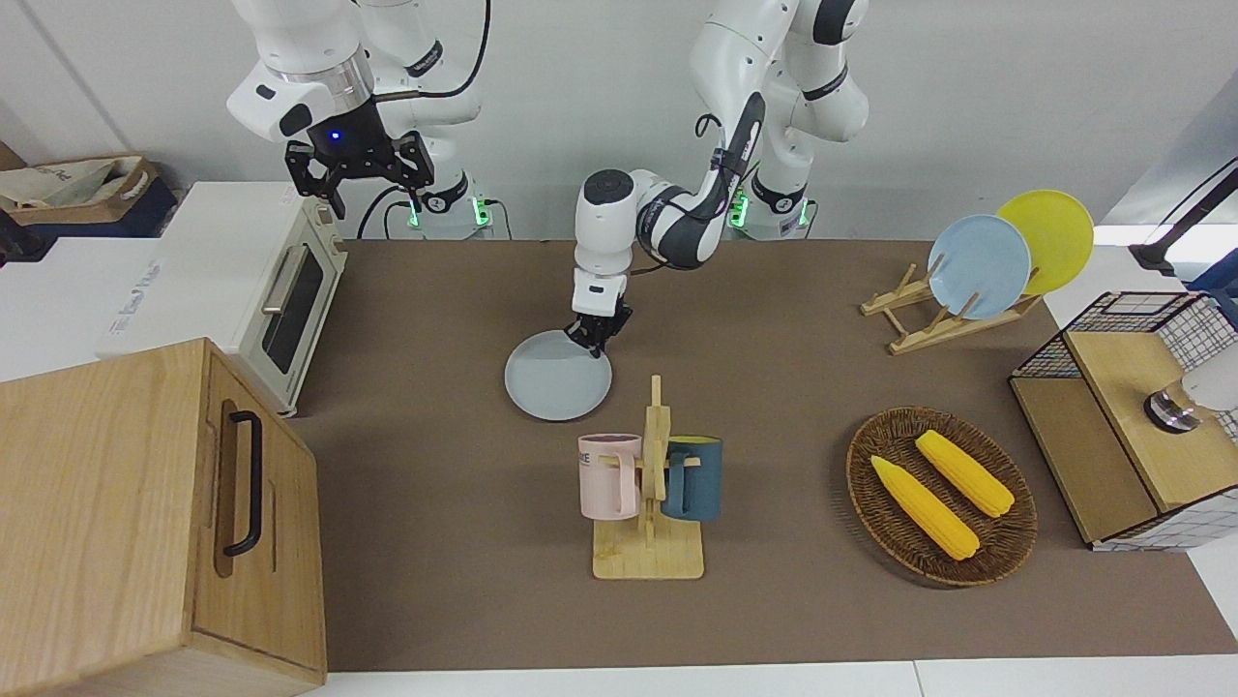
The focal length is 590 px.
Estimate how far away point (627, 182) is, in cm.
81.2
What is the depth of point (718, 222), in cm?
85.0
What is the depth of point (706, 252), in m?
0.857
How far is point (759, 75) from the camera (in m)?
0.817
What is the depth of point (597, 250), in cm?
84.4
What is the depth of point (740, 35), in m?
0.791
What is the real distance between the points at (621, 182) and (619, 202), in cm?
3.4
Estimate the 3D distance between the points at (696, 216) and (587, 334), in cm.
31.1
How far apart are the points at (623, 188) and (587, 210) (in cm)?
5.7
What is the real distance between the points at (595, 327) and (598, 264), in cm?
15.2
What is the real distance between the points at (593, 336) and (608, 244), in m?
0.222
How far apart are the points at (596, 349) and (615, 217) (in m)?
0.309
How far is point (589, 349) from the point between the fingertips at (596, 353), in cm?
2.3
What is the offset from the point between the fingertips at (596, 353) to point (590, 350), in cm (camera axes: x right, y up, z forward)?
-0.9, 0.5, -2.4
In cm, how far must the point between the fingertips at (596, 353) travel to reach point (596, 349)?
2.8
